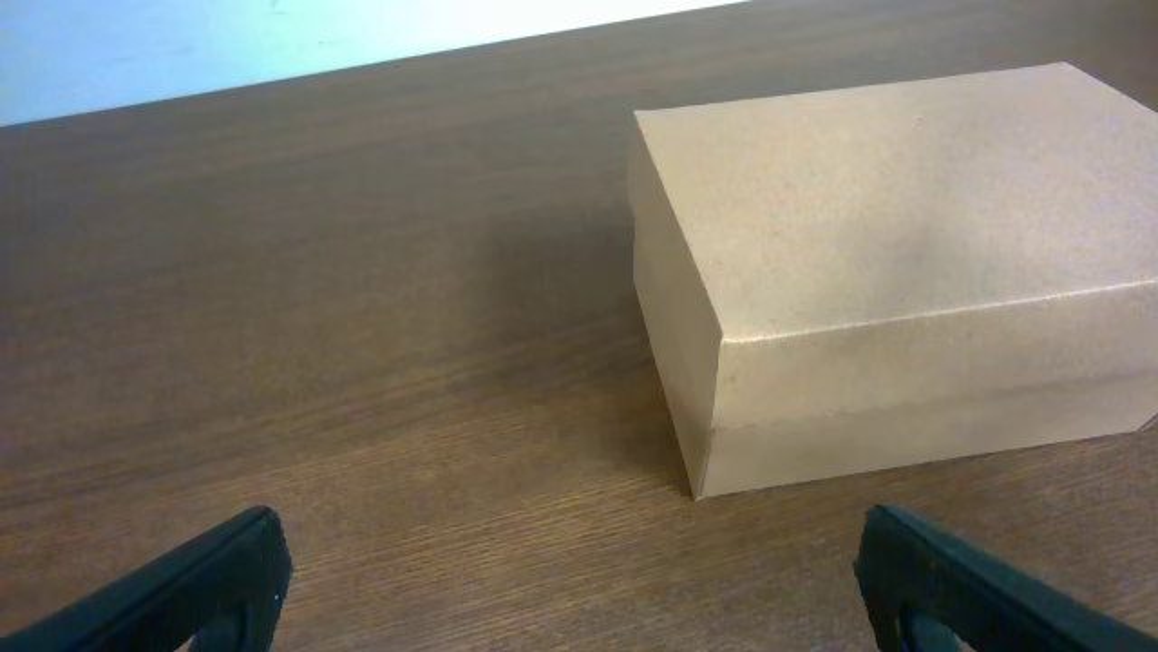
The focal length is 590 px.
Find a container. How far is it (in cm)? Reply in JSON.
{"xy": [887, 274], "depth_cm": 17.4}
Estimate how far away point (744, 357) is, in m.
0.17
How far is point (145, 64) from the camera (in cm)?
49.4
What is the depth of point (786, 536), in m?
0.23
